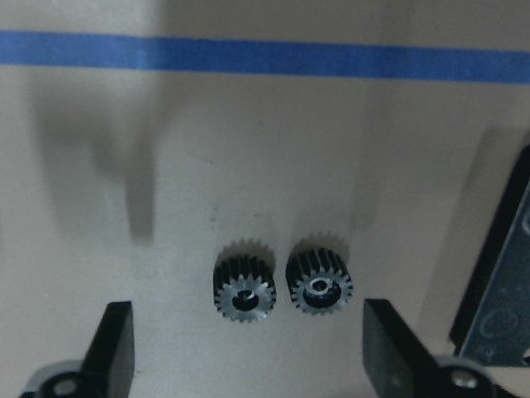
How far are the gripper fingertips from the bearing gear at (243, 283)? 14 millimeters.
